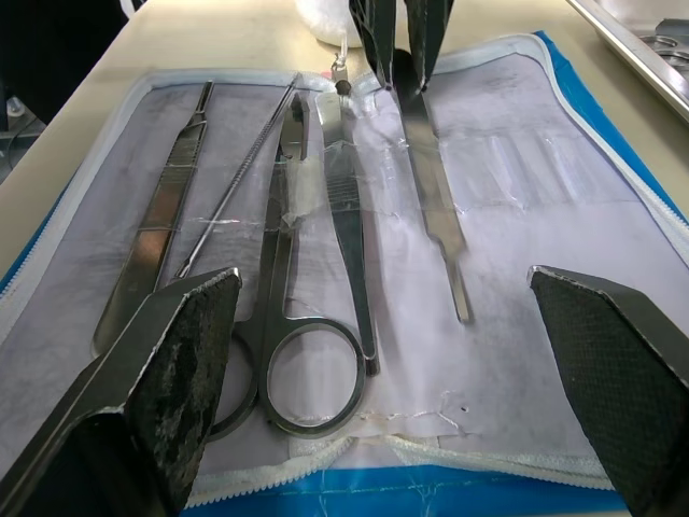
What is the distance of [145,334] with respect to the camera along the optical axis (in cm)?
6.3

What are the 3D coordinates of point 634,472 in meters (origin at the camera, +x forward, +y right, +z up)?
(0.064, 0.045, -0.034)

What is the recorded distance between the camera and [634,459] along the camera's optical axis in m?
0.064

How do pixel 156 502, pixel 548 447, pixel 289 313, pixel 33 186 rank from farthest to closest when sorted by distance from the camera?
pixel 33 186 → pixel 289 313 → pixel 548 447 → pixel 156 502

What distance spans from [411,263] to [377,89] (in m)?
0.087

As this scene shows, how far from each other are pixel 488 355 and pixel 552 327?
1.6cm

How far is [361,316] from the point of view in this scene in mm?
102

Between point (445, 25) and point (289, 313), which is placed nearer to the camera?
point (289, 313)

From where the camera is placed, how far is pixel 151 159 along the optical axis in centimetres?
14.6

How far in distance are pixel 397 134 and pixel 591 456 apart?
0.361 ft

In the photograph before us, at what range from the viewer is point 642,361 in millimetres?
62

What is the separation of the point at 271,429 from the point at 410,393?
3.1cm

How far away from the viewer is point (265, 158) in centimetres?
14.5

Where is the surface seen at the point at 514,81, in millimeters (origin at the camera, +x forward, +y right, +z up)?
(171, 70, 71)

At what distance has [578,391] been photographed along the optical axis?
3.06 inches

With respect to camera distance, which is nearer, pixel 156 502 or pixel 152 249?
pixel 156 502

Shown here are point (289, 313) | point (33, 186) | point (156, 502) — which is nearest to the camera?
point (156, 502)

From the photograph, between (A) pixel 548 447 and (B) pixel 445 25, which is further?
(B) pixel 445 25

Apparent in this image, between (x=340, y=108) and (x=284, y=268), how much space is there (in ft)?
0.255

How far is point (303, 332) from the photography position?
103 mm

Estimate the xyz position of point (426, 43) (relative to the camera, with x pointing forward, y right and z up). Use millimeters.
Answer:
(140, 28, 70)

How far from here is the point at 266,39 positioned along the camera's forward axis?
0.732 feet

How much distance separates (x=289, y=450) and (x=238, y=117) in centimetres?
12.5
